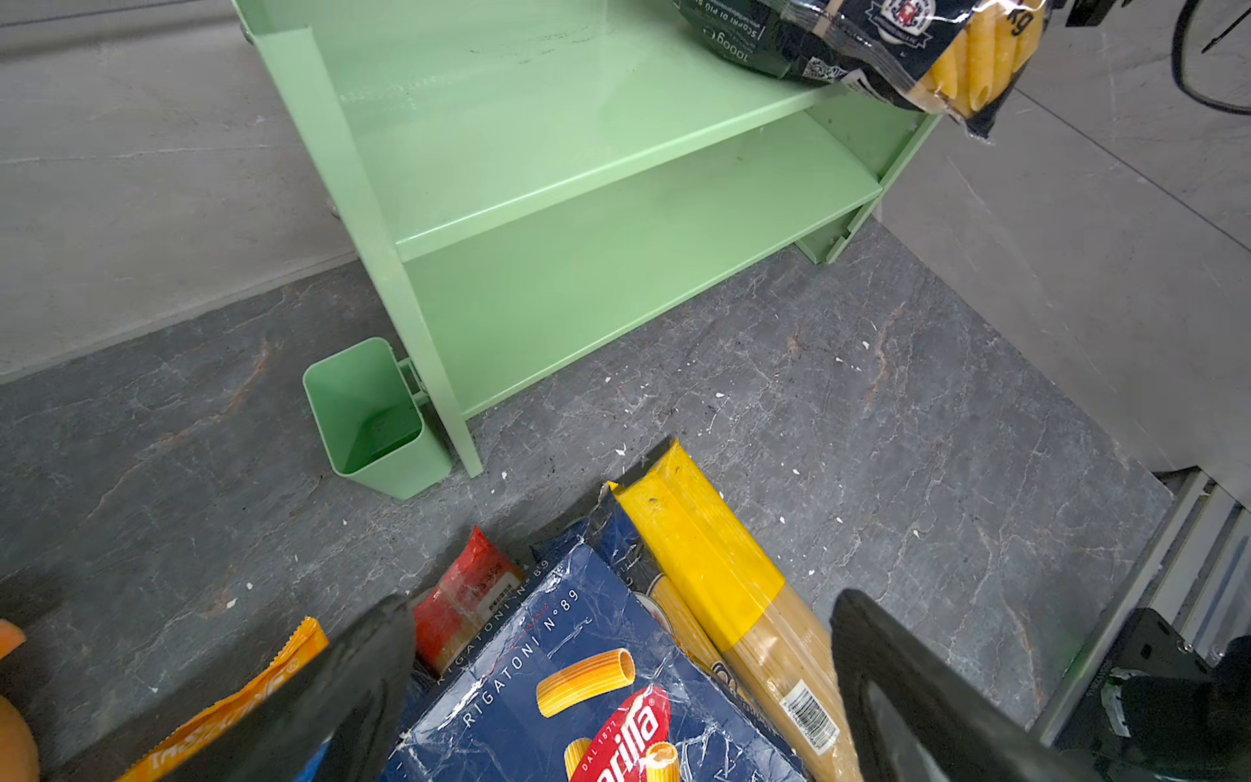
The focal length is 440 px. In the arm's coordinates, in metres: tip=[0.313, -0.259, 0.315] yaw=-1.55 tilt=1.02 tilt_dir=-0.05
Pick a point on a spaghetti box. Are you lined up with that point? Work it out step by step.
Spaghetti box: pixel (575, 696)
Going straight down, the gripper lands at: (583, 648)
Error right in the image ≈ -0.004 m
Error up in the image ≈ -0.023 m
Image right, in the arm's axes = (cos(yaw), sin(yaw)) = (cos(-1.55), sin(-1.55)) = (0.021, -1.000)
Image up, in the arm's axes = (-sin(yaw), cos(yaw)) = (1.000, 0.021)
Move = error right × image right + error up × image up = -0.004 × (0.021, -1.000) + (-0.023) × (1.000, 0.021) = (-0.023, 0.004) m
Goal = tip + move = (0.313, -0.259) + (-0.023, 0.004) = (0.290, -0.255) m
Length of the move = √((-0.023)² + 0.004²) = 0.023 m
Lined up (within 0.02 m)? 0.023 ≥ 0.02, so no
